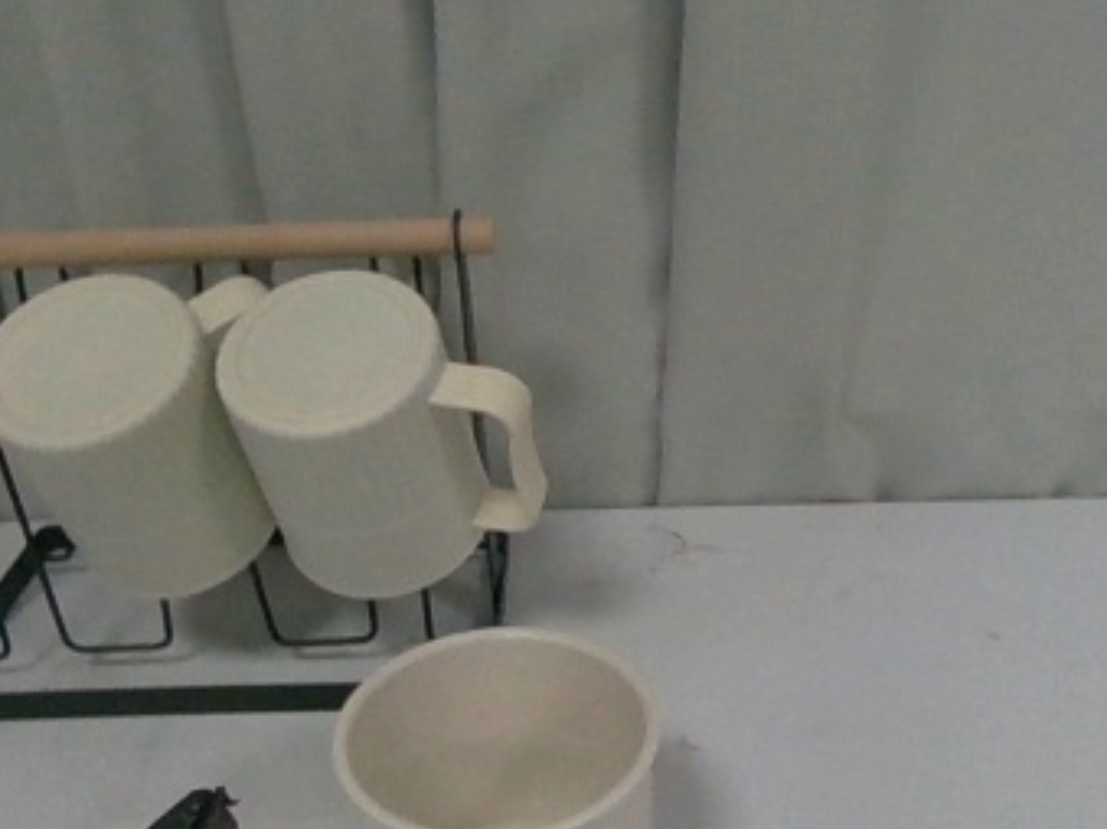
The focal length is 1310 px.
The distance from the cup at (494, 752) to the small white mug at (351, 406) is 0.123 meters.
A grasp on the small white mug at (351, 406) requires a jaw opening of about 0.087 meters.
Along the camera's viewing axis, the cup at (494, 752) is 0.432 meters out.
